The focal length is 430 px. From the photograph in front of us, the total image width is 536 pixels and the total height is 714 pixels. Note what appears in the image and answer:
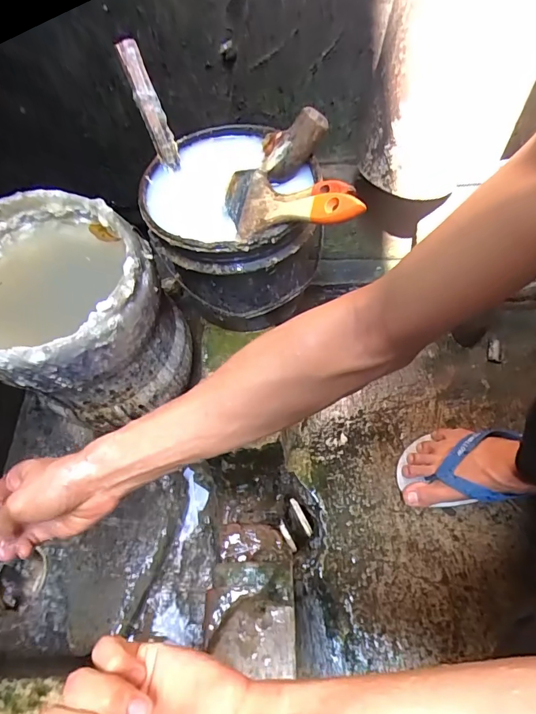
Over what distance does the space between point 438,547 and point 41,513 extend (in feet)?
1.491

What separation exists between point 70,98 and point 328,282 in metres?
0.442

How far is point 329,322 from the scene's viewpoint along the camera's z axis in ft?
1.052

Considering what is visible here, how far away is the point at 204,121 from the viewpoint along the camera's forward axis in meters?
0.593

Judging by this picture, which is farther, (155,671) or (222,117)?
(222,117)

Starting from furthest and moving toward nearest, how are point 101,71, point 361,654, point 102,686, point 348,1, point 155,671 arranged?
point 101,71
point 361,654
point 348,1
point 155,671
point 102,686

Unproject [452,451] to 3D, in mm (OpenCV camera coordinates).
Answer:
(234, 121, 546)

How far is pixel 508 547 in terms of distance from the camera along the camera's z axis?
1.748 feet

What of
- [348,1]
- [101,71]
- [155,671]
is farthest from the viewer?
[101,71]

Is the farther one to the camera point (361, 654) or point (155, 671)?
point (361, 654)

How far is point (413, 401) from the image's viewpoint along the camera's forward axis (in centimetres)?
62.0

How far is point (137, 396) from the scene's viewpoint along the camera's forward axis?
0.589m

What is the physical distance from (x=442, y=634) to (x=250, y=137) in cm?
62.6

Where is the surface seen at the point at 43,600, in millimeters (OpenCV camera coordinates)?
(-317, 344, 605)

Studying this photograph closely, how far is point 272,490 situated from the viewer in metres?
0.584

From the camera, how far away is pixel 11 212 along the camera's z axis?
52.7cm

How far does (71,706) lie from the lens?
21.4 cm

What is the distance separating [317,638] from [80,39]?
749 millimetres

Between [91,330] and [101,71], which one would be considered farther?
[101,71]

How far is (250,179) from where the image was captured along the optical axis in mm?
460

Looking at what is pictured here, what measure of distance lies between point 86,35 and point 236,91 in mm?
183

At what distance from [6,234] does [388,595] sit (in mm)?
651

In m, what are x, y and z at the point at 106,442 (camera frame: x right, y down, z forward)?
(-0.132, 0.070, 0.351)
